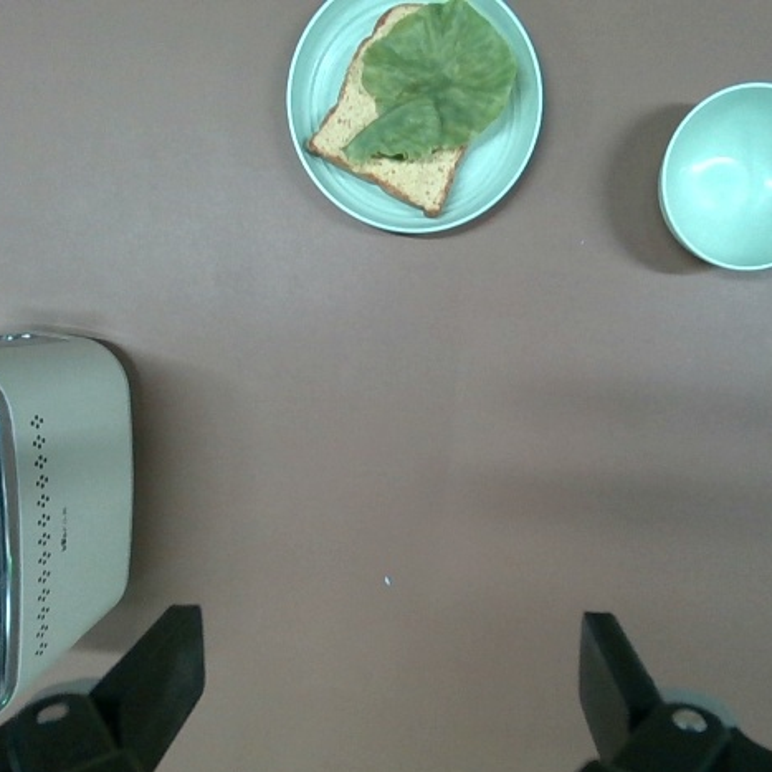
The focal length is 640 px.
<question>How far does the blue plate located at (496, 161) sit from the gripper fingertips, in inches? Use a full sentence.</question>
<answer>The straight-line distance between the gripper tips and the blue plate located at (496, 161) is 17.3in.</answer>
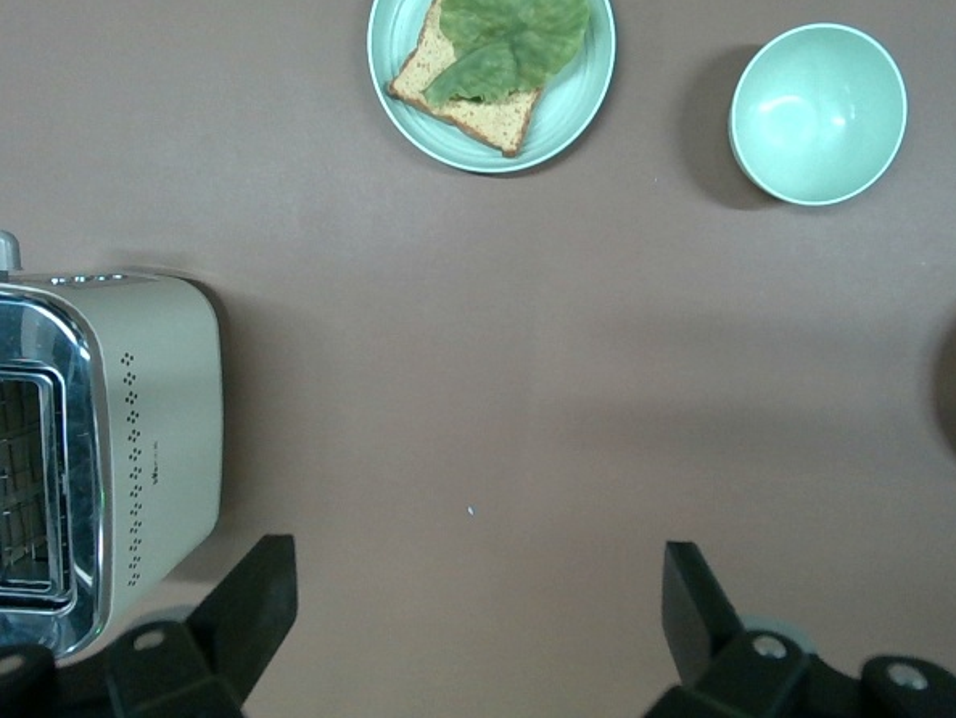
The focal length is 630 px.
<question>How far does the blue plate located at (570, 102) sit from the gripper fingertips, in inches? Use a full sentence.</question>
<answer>The straight-line distance between the gripper tips and the blue plate located at (570, 102) is 17.4in.</answer>
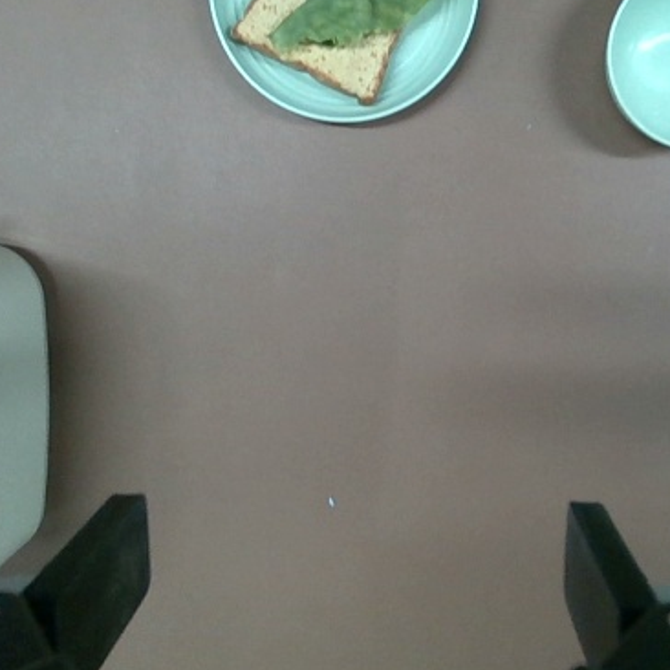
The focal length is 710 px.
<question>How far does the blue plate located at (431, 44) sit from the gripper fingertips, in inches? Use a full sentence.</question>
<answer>The straight-line distance between the gripper tips and the blue plate located at (431, 44) is 17.4in.</answer>
